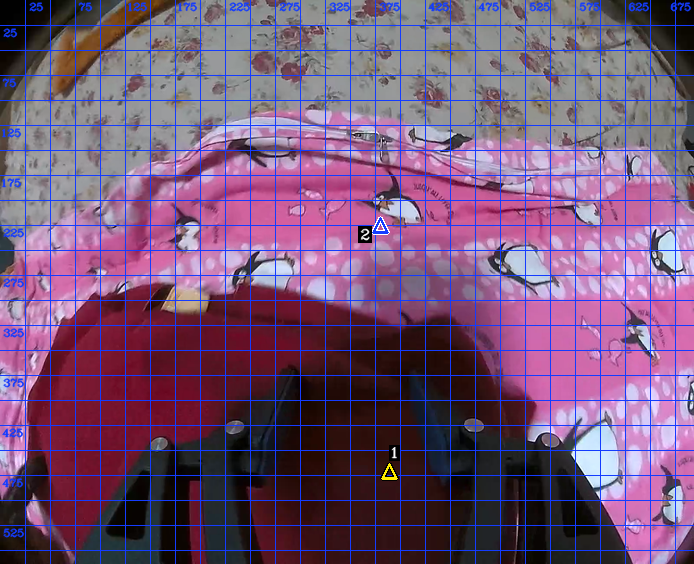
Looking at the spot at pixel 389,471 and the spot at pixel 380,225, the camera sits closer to the spot at pixel 389,471.
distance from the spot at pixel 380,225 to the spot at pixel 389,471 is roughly 6 inches
